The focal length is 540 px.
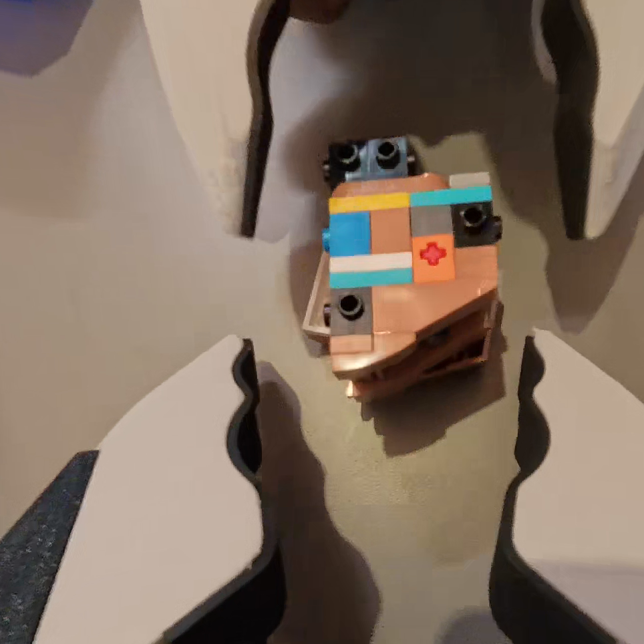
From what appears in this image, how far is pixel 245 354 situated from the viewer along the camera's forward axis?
4.71 inches

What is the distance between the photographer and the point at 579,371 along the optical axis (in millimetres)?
102

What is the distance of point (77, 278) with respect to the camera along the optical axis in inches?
6.97

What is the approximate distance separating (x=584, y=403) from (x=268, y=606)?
0.211 ft

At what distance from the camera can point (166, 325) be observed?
0.542ft

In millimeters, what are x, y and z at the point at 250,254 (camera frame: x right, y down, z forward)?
(-20, -19, 168)

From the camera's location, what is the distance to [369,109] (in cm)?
17.7

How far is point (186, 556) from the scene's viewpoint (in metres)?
0.072

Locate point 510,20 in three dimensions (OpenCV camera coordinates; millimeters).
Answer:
(62, -96, 178)

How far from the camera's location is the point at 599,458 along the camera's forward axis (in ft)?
0.263

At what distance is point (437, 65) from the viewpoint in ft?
0.584
